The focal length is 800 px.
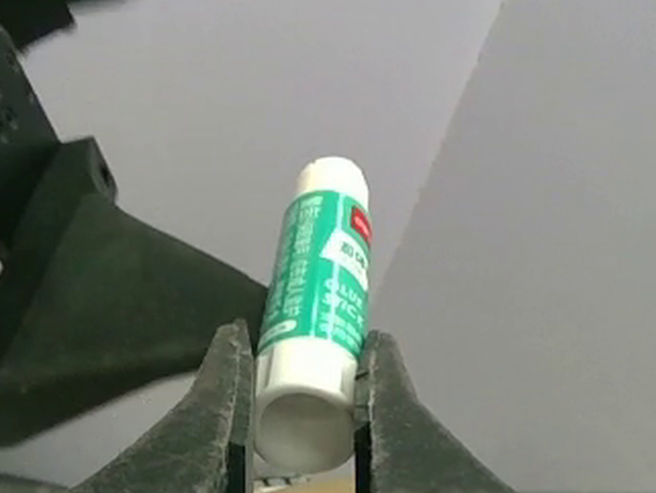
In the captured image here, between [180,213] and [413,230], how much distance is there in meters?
0.273

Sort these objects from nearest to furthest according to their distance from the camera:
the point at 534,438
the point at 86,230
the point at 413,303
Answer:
the point at 86,230 → the point at 534,438 → the point at 413,303

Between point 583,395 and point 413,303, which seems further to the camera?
point 413,303

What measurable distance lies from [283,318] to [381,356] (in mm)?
18

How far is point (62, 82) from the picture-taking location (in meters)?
0.611

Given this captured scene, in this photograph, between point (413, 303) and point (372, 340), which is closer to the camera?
point (372, 340)

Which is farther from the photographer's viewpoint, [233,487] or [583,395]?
[583,395]

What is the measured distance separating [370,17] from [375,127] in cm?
11.1

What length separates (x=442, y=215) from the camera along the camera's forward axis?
2.758 feet

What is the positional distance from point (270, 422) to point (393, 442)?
17 mm

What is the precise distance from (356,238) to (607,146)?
58.9 cm

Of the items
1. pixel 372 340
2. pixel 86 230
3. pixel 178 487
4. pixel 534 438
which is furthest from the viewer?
pixel 534 438

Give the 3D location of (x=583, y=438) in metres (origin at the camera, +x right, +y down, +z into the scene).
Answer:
(0.221, 0.166, 0.684)

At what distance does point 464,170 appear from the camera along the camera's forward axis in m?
0.818

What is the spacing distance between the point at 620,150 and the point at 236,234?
0.354 meters

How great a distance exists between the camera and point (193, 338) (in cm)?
16.0

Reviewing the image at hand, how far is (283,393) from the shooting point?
112mm

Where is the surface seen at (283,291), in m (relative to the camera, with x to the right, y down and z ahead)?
(-0.008, 0.008, 0.140)

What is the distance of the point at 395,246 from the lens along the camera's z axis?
2.889 ft

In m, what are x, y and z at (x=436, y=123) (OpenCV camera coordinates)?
(0.112, -0.126, 0.822)

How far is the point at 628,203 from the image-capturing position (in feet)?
2.193

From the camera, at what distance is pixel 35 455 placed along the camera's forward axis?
2.493 feet

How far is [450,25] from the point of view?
77.0 cm
